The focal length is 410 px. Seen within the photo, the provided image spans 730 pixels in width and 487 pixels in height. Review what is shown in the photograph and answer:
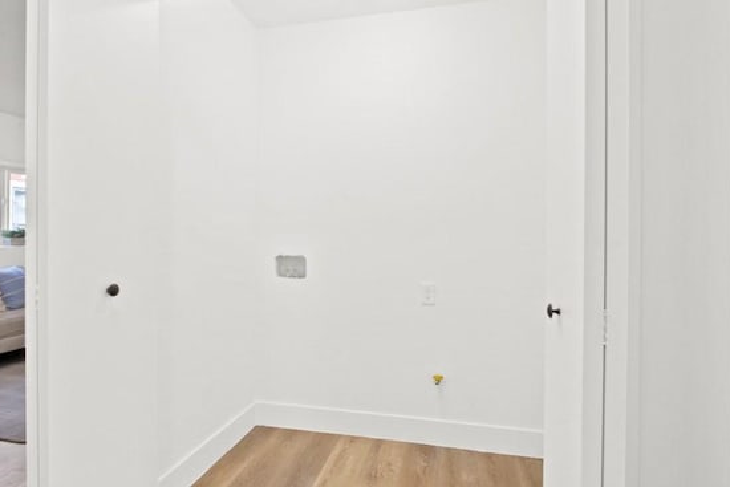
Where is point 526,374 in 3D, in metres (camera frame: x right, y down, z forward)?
(0.87, 0.71, 2.25)

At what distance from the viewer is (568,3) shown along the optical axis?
1.01m

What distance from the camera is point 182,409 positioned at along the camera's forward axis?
187cm

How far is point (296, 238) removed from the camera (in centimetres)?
254

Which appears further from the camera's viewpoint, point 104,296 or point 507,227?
point 507,227

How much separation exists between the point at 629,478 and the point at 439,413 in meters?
1.65

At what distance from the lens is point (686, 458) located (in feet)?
2.56

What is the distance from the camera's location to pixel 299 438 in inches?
94.2

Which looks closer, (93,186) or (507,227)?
(93,186)

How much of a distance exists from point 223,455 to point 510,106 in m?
2.40

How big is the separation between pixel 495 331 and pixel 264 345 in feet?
4.56

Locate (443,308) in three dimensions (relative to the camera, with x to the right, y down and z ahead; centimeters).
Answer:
(45, 37, 235)

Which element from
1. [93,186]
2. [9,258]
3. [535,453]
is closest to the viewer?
[93,186]

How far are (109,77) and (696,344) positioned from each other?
168 centimetres

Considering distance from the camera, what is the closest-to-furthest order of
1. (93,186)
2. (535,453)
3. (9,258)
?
(93,186)
(9,258)
(535,453)

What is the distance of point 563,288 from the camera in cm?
106

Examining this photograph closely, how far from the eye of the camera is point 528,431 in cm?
223

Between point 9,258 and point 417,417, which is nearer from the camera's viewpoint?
point 9,258

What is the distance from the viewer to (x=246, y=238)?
2.45 metres

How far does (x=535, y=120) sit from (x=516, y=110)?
0.36ft

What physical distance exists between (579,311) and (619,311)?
8 centimetres

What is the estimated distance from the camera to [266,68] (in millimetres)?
2577

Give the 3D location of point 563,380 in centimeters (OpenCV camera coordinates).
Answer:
(50, 35, 106)
